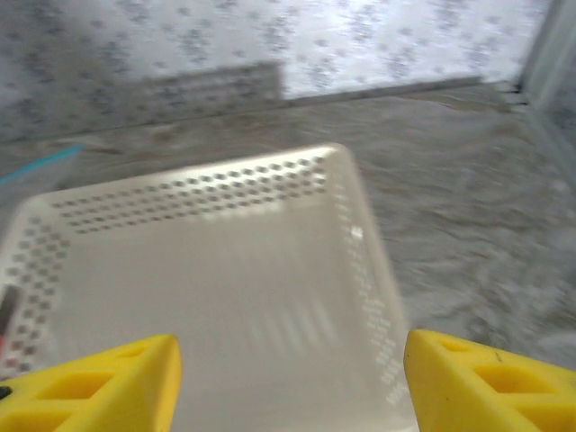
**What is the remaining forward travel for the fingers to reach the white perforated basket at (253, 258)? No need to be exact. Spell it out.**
Twenty-five centimetres

